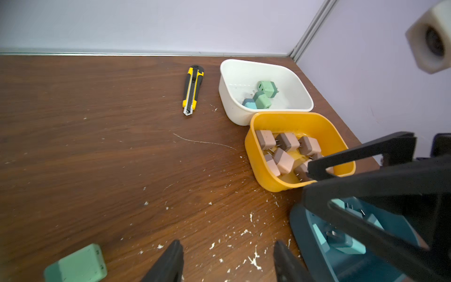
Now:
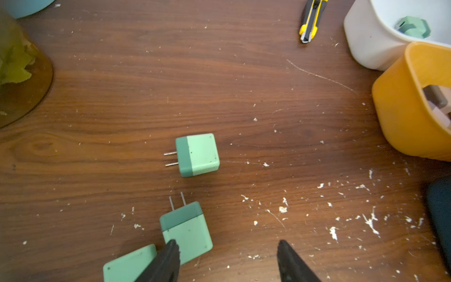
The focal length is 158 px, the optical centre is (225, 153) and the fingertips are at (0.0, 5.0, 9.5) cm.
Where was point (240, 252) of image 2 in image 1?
out of view
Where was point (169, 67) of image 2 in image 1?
[40, 174]
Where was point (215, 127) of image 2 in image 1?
[102, 227]
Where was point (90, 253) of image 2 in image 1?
out of view
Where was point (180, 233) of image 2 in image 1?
out of view
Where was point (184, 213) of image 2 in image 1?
out of view
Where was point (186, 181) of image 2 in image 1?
out of view
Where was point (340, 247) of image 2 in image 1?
out of view
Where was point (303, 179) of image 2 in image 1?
[196, 246]
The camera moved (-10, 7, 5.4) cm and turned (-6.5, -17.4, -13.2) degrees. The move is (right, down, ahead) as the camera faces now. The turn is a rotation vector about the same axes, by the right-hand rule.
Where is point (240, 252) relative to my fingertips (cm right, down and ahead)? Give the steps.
In image 1: out of view, so can't triangulate
Estimated depth ≈ 17.7 cm
Right of the camera ≈ 1.6 cm
Down from the camera ≈ 10.4 cm
Offset = (right, down, depth) − fingertips = (1.6, 10.4, 17.7) − (0.0, 5.0, 9.5) = (1.6, 5.4, 8.2) cm
If I closed now, would that point be between the fingertips? no
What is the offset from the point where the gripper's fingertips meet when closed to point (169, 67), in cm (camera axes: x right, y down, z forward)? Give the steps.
In image 1: (40, 174)
Lens distortion: small, but non-square pixels can throw off triangulation
Estimated depth ≈ 24.7 cm
Right of the camera ≈ -8.8 cm
Down from the camera ≈ -12.6 cm
Offset = (right, down, depth) − fingertips = (-8.8, -12.6, 24.7) − (0.0, 5.0, 9.5) = (-8.8, -17.6, 15.2) cm
If I closed now, would that point be between the fingertips? no
